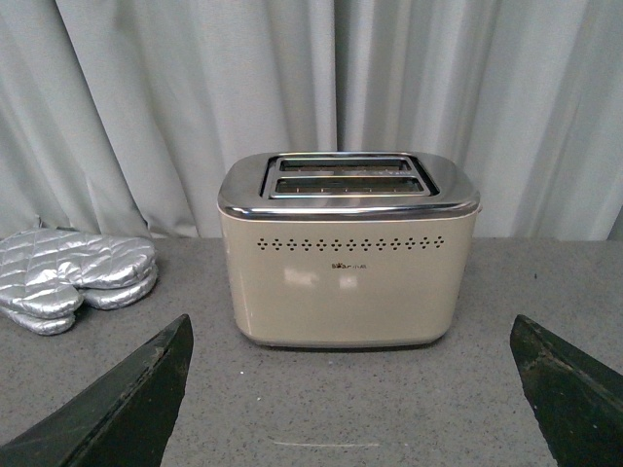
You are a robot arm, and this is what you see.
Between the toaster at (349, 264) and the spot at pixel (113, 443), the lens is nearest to the spot at pixel (113, 443).
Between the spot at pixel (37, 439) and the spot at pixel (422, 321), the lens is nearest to the spot at pixel (37, 439).
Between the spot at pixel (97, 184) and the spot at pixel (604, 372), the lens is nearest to the spot at pixel (604, 372).
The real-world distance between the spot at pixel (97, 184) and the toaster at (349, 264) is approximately 44 centimeters.
